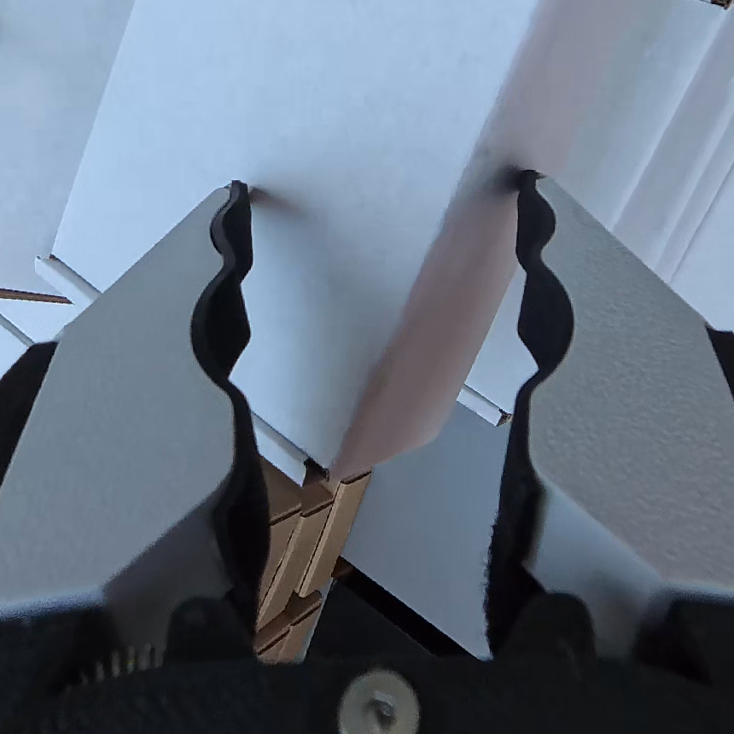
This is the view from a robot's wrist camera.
Q: I need to know: is the point at x=640, y=297 over 50 mm from the camera?
A: yes
Q: Say the depth of the point at x=340, y=37.
A: 133 mm
Q: Camera distance of the point at x=116, y=267?
A: 174 mm
